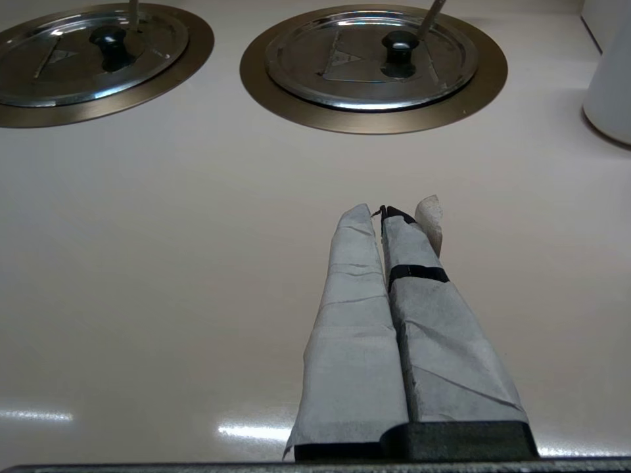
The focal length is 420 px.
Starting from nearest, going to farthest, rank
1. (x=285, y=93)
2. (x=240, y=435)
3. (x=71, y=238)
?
(x=240, y=435) < (x=71, y=238) < (x=285, y=93)

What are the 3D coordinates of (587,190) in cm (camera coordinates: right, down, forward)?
(21.2, -3.6, 31.3)

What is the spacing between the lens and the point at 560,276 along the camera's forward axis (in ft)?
0.88

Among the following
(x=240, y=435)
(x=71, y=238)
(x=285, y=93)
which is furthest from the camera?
(x=285, y=93)

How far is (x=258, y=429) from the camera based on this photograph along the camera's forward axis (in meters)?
0.22

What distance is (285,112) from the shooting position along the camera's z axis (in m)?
0.41

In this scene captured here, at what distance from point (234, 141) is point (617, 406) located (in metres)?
0.34

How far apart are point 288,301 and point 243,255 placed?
0.164ft

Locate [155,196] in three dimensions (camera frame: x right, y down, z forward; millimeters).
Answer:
(-125, -32, 341)

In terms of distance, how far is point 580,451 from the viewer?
8.04 inches

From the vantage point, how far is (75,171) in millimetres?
368

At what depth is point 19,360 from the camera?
261 millimetres

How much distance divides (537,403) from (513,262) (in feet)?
0.31

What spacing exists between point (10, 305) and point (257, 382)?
17.6 centimetres

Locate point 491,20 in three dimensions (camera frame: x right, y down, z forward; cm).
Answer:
(22.3, -27.5, 51.9)

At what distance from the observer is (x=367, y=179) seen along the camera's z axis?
339mm

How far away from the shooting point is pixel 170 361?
0.25m

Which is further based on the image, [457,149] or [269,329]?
[457,149]

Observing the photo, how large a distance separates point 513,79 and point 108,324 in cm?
42.4

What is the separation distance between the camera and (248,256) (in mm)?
297

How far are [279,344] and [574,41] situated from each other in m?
0.48

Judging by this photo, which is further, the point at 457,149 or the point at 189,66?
the point at 189,66
